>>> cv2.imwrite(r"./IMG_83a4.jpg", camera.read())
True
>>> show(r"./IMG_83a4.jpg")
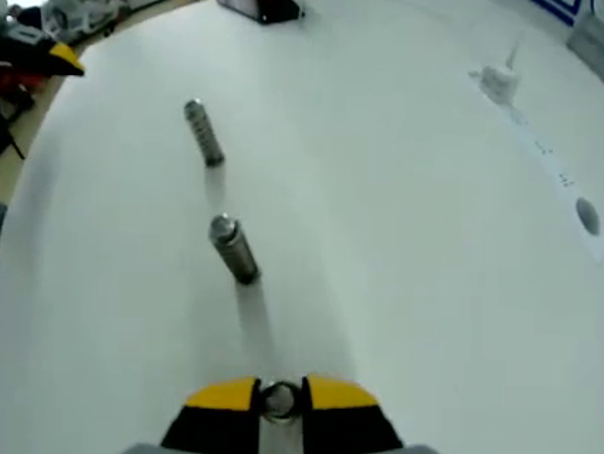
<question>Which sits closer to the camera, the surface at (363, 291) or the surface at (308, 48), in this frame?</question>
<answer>The surface at (363, 291)</answer>
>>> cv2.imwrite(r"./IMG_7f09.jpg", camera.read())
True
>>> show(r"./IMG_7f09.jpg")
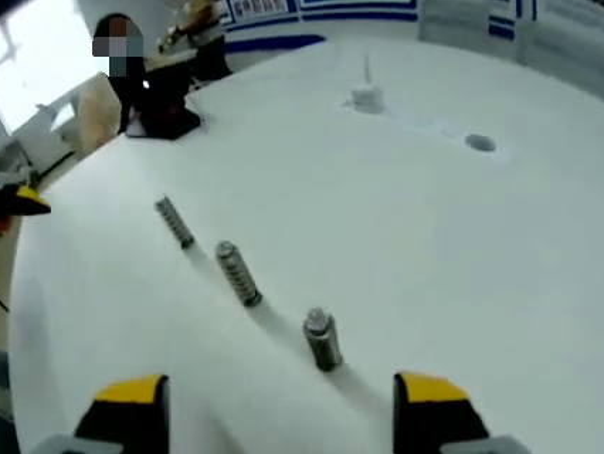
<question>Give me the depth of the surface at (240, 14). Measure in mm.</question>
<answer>2755 mm</answer>
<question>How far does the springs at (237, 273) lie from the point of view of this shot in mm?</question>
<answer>183 mm</answer>
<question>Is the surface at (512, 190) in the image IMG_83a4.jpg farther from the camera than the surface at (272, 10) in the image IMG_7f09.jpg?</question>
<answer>No</answer>
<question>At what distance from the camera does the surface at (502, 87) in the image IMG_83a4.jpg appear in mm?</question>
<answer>237 mm</answer>
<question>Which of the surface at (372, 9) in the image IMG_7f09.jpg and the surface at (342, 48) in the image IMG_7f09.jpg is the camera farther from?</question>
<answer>The surface at (372, 9) in the image IMG_7f09.jpg</answer>
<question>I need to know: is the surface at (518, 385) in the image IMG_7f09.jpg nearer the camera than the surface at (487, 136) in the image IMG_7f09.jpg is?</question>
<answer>Yes</answer>
